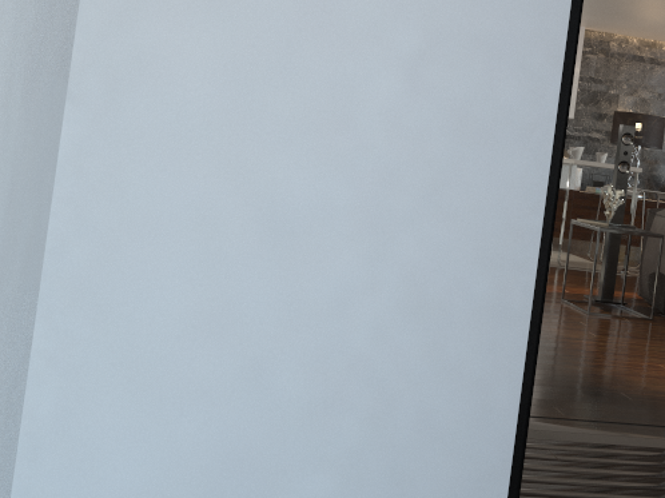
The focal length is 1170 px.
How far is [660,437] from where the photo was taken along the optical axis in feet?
13.6

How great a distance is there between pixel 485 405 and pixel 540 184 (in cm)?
37

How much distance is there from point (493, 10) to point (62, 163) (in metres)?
0.71

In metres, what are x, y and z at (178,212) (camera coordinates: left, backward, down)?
(0.23, -1.87, -0.06)

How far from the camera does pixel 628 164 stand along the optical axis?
8160 millimetres

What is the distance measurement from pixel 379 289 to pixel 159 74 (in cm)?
48

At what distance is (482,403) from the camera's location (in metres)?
1.95

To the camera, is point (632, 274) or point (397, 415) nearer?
point (397, 415)

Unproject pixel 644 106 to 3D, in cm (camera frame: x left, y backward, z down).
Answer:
(-359, -1319, -163)

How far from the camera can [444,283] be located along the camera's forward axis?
192 centimetres

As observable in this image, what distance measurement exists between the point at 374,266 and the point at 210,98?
1.21 feet

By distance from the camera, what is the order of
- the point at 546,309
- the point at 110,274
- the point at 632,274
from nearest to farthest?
the point at 110,274 < the point at 546,309 < the point at 632,274

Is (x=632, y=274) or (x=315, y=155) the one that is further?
(x=632, y=274)

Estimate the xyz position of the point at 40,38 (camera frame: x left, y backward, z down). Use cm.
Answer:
(35, -149, -26)

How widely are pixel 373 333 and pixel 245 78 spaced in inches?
17.8

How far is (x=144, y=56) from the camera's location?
6.03 ft

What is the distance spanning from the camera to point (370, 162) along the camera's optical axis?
189 centimetres

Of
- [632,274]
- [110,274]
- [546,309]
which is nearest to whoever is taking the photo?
[110,274]

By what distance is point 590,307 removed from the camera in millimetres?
7402

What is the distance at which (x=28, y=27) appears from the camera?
4.57 ft

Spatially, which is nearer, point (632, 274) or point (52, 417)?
point (52, 417)

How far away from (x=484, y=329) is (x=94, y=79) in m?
0.73

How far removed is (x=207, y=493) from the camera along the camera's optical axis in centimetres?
192
